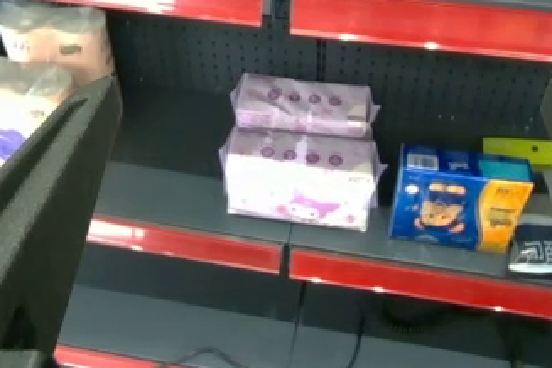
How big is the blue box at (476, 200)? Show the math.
True size ≈ 16.0 cm
Opposite edges: (396, 188), (523, 208)
Size in pixels = √((523 − 396)² + (208 − 188)²) = 129 px
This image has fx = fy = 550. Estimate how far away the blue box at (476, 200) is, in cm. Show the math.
Depth = focal length × true size / size in pixels = 550 × 16.0 / 129 = 68.2 cm
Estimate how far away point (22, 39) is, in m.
0.735
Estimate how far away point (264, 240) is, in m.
0.748
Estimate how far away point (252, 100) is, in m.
0.800
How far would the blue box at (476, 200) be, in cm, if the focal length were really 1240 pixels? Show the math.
Depth = focal length × true size / size in pixels = 1240 × 16.0 / 129 = 153.8 cm
